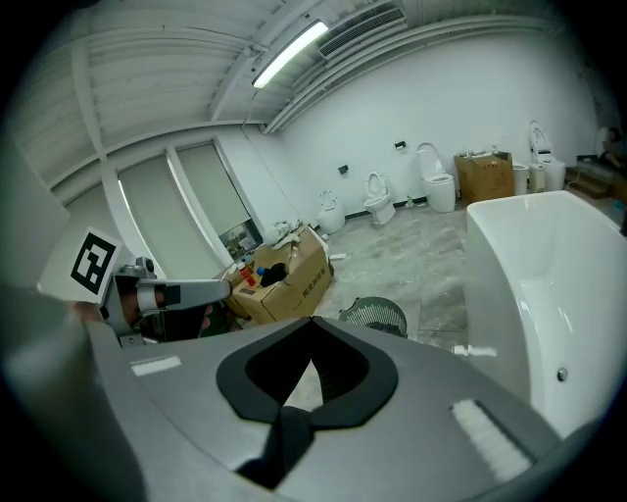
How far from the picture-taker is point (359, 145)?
2.243 meters

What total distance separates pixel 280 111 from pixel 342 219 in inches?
103.13

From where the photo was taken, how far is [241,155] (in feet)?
7.079

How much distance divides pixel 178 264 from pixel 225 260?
2.131ft

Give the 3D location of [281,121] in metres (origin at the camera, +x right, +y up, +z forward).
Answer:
(-0.652, 2.290, 2.301)

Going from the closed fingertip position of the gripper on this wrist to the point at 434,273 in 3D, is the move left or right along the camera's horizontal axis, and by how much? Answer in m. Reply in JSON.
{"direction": "right", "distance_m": 0.936}

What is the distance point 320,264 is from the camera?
1336mm

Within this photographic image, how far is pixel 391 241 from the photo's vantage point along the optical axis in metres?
1.645

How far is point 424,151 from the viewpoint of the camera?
167.3 centimetres

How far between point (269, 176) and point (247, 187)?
0.538 meters

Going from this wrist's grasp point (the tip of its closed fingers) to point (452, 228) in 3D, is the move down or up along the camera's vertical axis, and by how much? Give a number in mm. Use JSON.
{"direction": "up", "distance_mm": 198}

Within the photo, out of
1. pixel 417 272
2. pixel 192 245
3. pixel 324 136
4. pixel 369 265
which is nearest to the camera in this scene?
pixel 417 272

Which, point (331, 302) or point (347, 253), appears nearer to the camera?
point (331, 302)

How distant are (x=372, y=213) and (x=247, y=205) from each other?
6.613 ft

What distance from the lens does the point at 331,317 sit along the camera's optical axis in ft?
3.562

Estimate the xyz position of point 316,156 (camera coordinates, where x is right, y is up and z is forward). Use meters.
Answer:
(0.015, 1.703, 2.697)

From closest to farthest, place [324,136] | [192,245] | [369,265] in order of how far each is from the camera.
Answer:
[369,265] → [192,245] → [324,136]

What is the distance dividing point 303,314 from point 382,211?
180.9 centimetres

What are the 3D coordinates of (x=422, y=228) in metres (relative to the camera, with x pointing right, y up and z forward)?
(1.278, 0.161, 1.552)

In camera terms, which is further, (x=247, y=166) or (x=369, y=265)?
(x=247, y=166)

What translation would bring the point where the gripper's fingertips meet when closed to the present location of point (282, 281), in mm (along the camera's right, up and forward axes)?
(-233, -229, 917)

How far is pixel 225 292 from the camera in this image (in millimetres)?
155

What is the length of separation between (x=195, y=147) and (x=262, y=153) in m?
1.175

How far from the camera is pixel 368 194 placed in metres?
2.300

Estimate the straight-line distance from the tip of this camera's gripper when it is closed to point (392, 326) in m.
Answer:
0.828

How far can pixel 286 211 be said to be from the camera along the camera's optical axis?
9.083 feet

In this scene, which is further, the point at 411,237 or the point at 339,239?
the point at 339,239
